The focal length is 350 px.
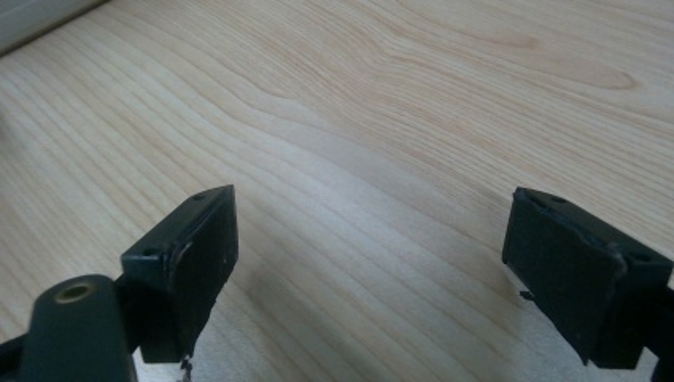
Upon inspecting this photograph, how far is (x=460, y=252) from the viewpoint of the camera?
10.8 centimetres

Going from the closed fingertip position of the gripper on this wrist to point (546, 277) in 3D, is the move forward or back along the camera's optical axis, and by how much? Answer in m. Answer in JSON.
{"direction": "back", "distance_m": 0.035}

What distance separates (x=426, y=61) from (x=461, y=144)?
4.8 cm

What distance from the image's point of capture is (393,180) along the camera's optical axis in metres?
0.123

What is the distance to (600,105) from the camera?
0.442 ft

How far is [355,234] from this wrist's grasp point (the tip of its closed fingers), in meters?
0.008

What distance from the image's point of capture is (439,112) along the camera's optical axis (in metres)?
0.138

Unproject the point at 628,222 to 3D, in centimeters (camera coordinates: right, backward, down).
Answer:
(9.3, -10.9, 1.0)

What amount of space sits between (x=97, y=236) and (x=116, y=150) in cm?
3.8

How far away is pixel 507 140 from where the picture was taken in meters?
0.129

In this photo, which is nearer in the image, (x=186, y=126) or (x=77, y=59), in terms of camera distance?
(x=186, y=126)

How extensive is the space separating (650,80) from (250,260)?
17.2 centimetres

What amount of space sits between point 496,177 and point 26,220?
0.552 feet

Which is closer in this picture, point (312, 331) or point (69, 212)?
point (312, 331)

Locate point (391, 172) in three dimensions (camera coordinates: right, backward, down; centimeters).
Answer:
(2.0, -12.4, -0.6)

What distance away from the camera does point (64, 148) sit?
0.140m

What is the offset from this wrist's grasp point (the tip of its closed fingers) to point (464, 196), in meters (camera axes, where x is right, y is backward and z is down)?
(0.035, -0.005, -0.005)

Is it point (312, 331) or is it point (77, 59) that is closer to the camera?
point (312, 331)

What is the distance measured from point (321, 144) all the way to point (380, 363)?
0.078m

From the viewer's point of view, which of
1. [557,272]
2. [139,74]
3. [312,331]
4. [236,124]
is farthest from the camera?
[139,74]

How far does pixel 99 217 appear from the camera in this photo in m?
0.122

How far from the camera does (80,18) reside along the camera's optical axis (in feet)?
0.617

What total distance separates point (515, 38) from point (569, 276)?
0.129m

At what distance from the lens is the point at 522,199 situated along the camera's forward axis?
0.084 m

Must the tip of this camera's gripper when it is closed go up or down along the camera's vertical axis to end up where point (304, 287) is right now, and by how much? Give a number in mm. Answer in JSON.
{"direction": "down", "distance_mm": 23}

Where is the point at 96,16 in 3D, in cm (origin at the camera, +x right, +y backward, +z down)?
(-13.2, -18.8, -9.5)

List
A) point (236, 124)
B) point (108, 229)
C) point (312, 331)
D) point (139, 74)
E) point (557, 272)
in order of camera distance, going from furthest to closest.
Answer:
point (139, 74)
point (236, 124)
point (108, 229)
point (312, 331)
point (557, 272)
